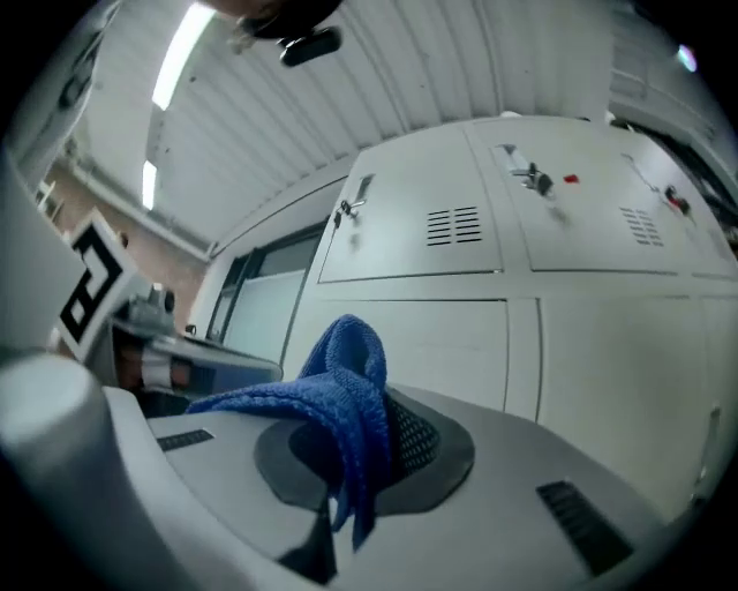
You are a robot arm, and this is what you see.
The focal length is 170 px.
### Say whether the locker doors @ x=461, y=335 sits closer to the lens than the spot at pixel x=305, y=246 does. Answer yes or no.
Yes

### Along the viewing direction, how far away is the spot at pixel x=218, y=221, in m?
~2.220 m

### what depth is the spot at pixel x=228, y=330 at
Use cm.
~210.3 cm

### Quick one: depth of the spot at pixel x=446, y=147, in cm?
~28.1 cm

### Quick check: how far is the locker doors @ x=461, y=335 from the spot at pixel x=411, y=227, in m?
~0.159 m

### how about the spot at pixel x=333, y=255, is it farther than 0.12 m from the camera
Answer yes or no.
Yes

